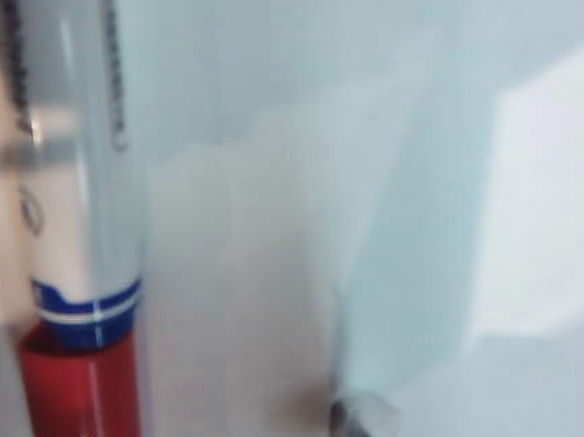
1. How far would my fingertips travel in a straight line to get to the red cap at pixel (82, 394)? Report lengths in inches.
0.5
